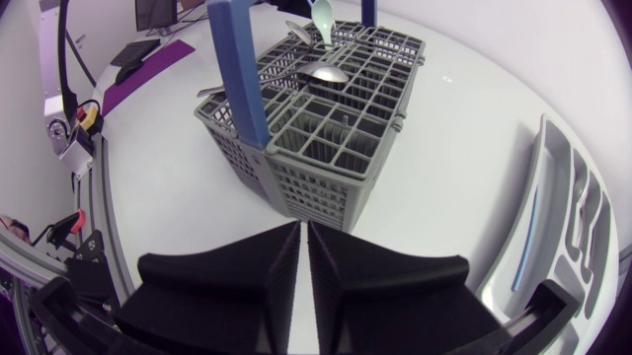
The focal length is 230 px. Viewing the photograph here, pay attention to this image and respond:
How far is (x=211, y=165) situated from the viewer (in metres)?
0.286

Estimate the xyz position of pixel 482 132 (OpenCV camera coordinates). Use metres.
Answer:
(0.282, -0.054, 0.277)

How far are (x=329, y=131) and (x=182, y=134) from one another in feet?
0.945

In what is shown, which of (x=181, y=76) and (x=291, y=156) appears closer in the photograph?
(x=291, y=156)

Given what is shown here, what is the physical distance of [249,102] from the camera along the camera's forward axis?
0.116 meters

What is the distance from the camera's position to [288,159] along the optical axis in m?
0.142

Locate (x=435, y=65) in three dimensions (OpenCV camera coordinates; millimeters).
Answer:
(274, -215, 385)

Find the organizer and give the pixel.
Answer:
(563, 227)

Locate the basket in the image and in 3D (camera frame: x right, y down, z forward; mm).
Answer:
[326,168], at (12, 1, 133)

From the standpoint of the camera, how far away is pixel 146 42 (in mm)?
683

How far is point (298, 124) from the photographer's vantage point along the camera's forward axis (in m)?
0.156

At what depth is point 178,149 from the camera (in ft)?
1.024

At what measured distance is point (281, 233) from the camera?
8.1 centimetres

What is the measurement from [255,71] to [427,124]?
27.6 cm

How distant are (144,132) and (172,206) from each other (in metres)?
0.208

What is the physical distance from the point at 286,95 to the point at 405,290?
0.525ft

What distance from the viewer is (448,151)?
0.263 metres

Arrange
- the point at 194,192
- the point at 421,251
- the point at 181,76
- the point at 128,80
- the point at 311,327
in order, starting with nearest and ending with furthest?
the point at 311,327 < the point at 421,251 < the point at 194,192 < the point at 181,76 < the point at 128,80

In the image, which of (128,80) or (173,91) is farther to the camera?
(128,80)
